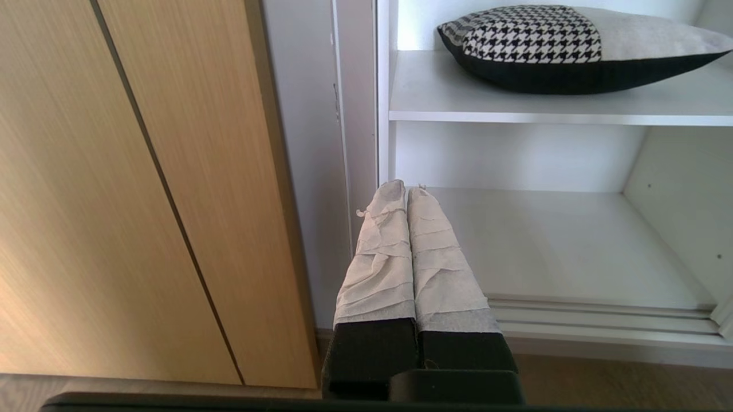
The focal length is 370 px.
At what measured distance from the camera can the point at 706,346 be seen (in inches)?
31.80

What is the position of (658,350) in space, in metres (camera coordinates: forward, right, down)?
(0.834, 0.661, 0.320)

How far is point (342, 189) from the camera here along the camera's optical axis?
0.629 metres

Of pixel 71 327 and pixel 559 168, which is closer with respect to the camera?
pixel 71 327

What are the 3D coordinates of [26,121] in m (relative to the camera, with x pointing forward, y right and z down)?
(0.459, -0.429, -0.111)

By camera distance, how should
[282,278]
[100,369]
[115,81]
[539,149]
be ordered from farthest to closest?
1. [539,149]
2. [100,369]
3. [282,278]
4. [115,81]

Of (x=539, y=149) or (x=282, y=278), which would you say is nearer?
(x=282, y=278)

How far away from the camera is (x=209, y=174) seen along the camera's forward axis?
1.574ft

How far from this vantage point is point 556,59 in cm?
62.2

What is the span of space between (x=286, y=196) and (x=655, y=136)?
104.3cm

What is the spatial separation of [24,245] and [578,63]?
960mm

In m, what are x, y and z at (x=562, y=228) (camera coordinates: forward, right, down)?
(1.058, 0.556, 0.052)

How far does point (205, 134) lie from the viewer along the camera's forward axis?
1.472ft

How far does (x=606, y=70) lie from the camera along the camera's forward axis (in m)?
0.619

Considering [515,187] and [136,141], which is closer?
[136,141]

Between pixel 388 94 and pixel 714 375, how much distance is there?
94.0 cm

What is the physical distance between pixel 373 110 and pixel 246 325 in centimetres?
43.5

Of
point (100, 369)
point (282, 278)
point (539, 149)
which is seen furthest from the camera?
point (539, 149)

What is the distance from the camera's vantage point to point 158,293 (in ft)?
2.041

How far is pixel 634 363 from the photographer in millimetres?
832

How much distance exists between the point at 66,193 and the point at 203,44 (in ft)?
1.053

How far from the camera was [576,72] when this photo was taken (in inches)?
24.81

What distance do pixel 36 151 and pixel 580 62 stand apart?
2.707 feet
